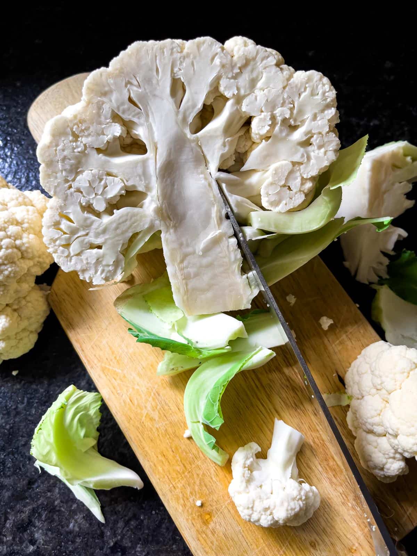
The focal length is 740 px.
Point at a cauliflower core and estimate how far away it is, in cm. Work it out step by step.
Pixel: (182, 160)
Opposite edges: (47, 239), (325, 77)
Span in the image = √((325 - 47)² + (239 - 77)²) = 322 px
Real span ≈ 17.0 cm
Depth = focal length × real span / span in the image = 740 × 17.0 / 322 = 39.1 cm
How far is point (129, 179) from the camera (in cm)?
38.9
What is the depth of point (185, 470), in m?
0.42
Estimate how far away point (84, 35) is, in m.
0.51
